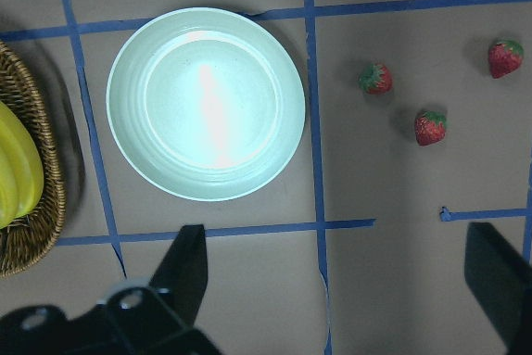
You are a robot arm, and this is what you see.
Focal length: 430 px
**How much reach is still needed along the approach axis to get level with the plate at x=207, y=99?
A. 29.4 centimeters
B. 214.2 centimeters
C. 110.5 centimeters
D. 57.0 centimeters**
A.

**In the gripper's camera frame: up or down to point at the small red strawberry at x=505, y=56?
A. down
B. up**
B.

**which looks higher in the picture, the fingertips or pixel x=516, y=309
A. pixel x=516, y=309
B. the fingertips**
B.

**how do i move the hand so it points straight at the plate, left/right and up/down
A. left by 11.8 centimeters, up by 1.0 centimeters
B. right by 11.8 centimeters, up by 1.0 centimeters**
A.

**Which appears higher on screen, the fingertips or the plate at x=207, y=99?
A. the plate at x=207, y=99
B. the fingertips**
A.

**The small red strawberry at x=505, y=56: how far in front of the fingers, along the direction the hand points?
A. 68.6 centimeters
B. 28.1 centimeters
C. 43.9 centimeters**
B.

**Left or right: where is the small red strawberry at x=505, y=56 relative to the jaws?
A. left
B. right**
B.

